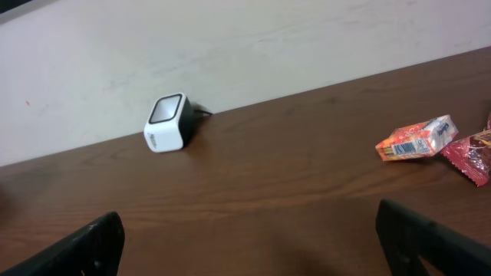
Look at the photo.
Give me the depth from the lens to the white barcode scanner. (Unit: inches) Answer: 19.6
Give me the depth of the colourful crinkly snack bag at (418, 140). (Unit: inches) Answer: 11.1
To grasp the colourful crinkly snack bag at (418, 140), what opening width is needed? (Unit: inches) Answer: 1.6
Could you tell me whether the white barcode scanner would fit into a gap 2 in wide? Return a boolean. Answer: False
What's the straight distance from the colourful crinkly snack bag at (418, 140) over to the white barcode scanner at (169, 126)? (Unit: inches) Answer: 16.1
